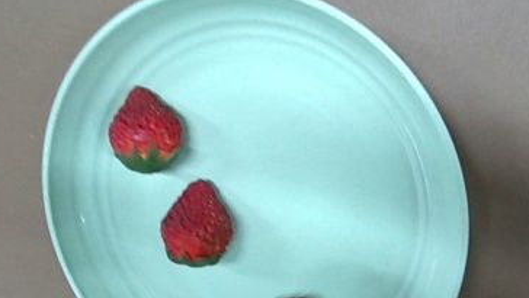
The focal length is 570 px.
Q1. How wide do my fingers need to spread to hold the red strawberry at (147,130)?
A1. approximately 3.0 centimetres

